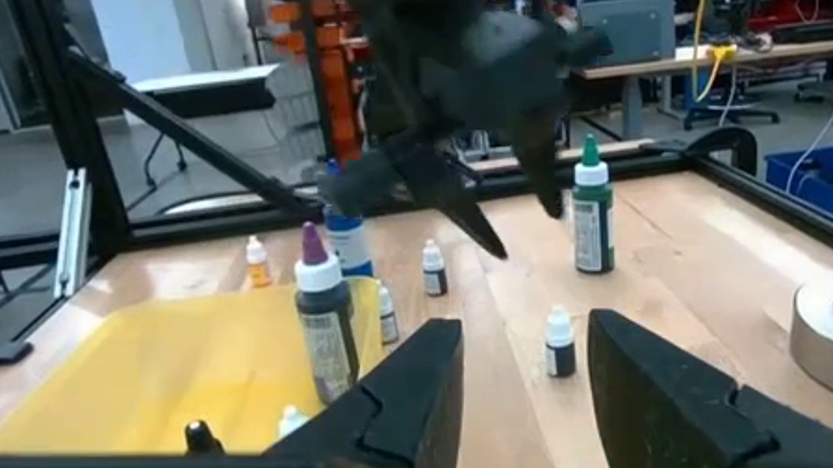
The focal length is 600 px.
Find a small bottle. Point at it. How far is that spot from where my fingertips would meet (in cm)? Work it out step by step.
Where the fingertips would meet: pixel (527, 331), depth ≈ 10.9 cm
Small bottle: pixel (323, 290), depth ≈ 35.2 cm
Forward = object depth - fingertip depth = 35.2 - 10.9 = 24.3 cm
Right of the fingertips ≈ -9.6 cm
Down from the fingertips ≈ 1.7 cm
Total distance = √(forward² + right² + down²) = √(24.3² + (-9.6)² + 1.7²) = 26.2 cm
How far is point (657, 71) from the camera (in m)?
2.311
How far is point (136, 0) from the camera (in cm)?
410.1
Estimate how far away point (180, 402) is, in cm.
41.2
